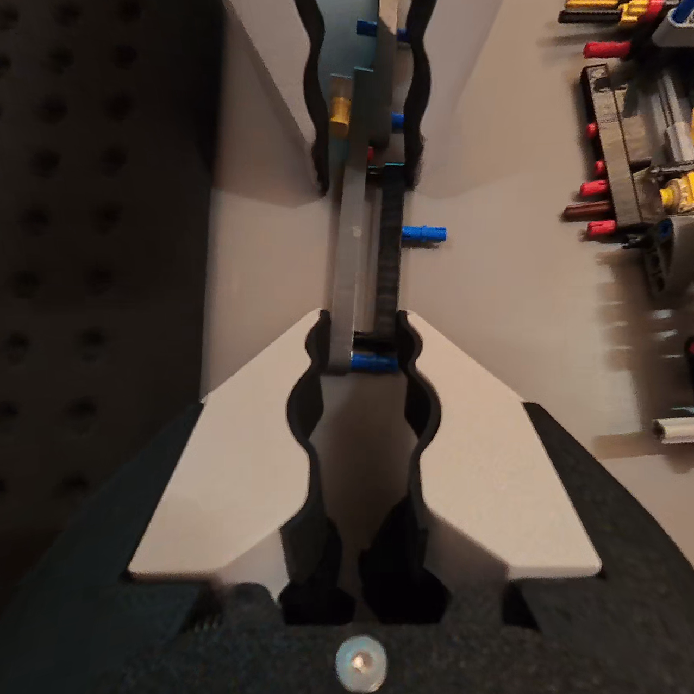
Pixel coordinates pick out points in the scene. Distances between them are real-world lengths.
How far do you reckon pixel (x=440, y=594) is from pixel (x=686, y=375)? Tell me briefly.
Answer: I'd say 4 in.
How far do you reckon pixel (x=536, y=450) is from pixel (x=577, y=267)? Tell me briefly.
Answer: I'd say 4 in.
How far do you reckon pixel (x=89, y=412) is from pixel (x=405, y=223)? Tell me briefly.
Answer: I'd say 5 in.
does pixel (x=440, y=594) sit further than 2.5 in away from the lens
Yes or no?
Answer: Yes
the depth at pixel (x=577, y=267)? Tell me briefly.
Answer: 6 in or so.
